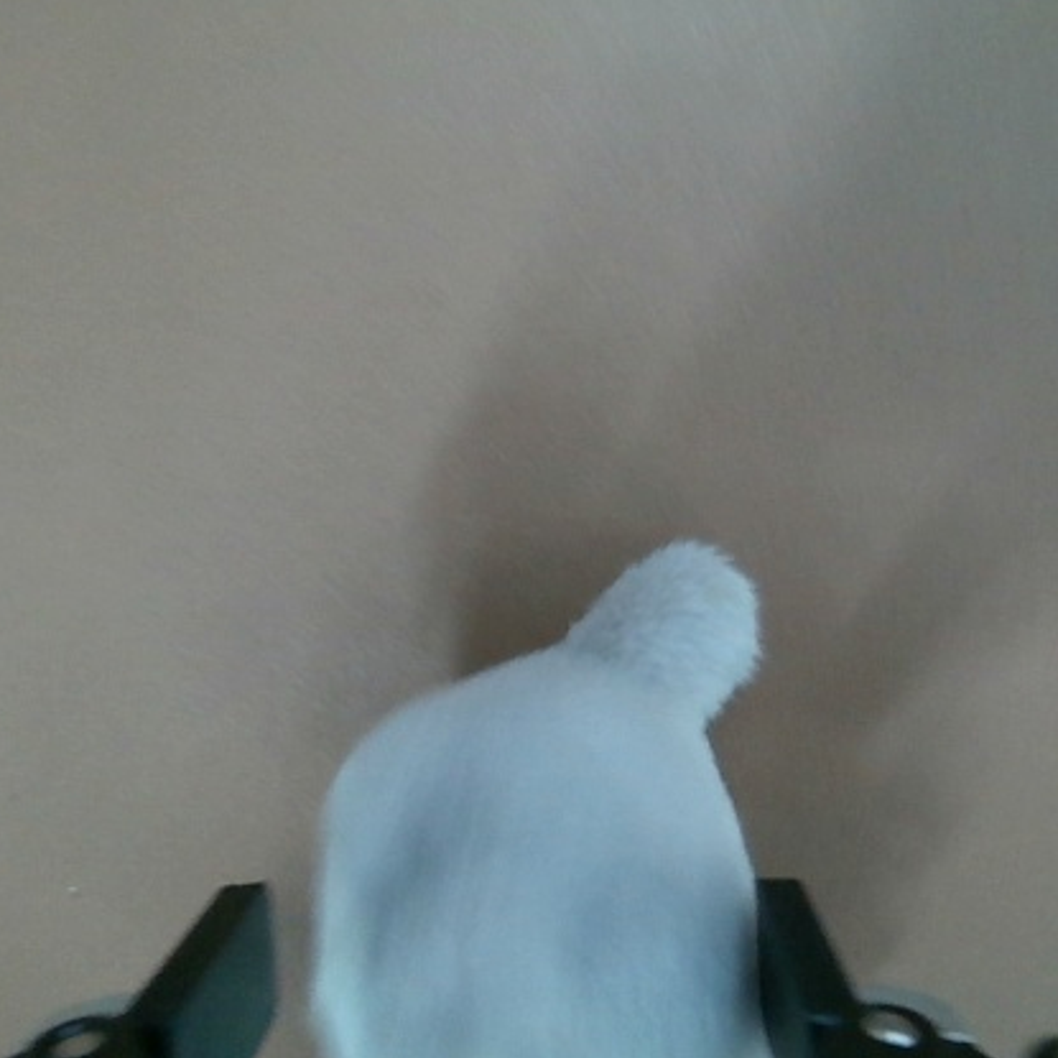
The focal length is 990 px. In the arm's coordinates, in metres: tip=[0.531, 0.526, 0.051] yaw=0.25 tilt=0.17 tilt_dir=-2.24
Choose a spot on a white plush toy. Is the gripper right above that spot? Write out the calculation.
White plush toy: pixel (549, 921)
Spot straight below the gripper: (512, 911)
Offset right in the image ≈ 0.011 m
Offset up in the image ≈ 0.014 m
Image right, in the arm's axes = (cos(yaw), sin(yaw)) = (cos(0.25), sin(0.25)) = (0.969, 0.247)
Image up, in the arm's axes = (-sin(yaw), cos(yaw)) = (-0.247, 0.969)
Move = offset right · image right + offset up · image up = 0.011 · (0.969, 0.247) + 0.014 · (-0.247, 0.969) = (0.007, 0.016) m
Goal = tip + move = (0.531, 0.526) + (0.007, 0.016) = (0.538, 0.542) m
Distance to move = √(0.007² + 0.016²) = 0.017 m
Lined up (within 0.02 m)? 0.017 < 0.02, so yes
